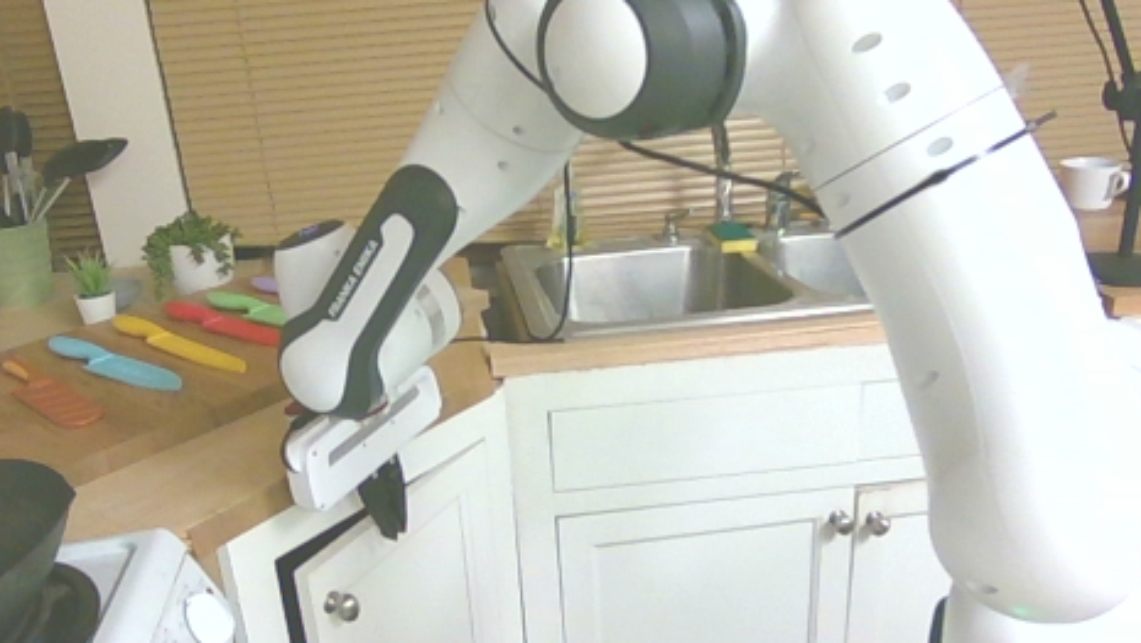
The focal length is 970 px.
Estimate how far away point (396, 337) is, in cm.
82.0
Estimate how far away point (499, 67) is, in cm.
64.9
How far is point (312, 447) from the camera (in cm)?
92.5
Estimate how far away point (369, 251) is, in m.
0.726
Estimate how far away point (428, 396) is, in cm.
104.7
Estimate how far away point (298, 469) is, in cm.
93.0
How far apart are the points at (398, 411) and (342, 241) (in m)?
0.212
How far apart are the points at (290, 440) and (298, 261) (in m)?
0.172
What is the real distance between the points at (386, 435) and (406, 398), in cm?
4.6
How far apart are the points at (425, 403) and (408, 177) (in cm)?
39.2
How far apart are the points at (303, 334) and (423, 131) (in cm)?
19.8
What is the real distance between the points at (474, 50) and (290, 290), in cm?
32.4
